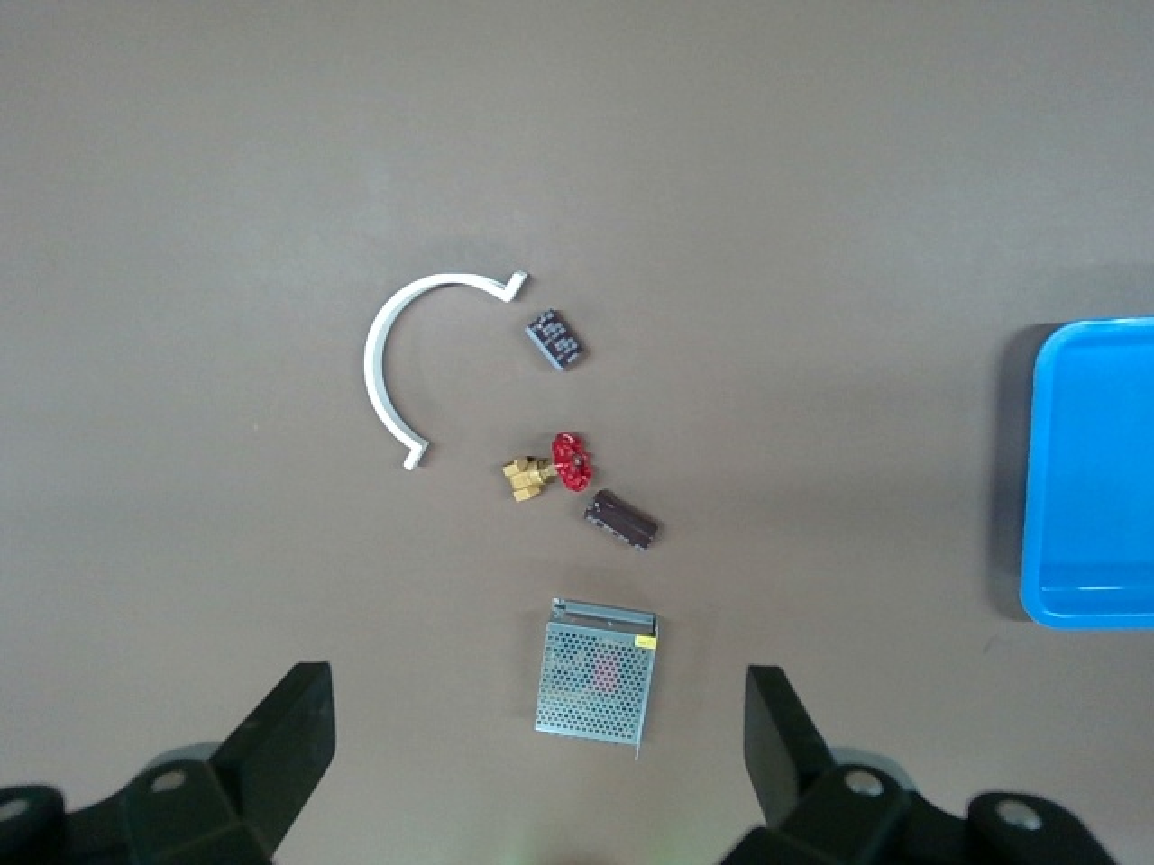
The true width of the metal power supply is 9.8 cm.
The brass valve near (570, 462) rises 4.6 cm from the table.
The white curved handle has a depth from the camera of 60.7 cm.
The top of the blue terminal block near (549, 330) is 2.7 cm above the table.
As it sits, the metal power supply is 3.6 cm tall.
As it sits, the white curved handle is 2.4 cm tall.
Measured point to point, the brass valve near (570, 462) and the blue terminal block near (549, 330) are 11.2 cm apart.
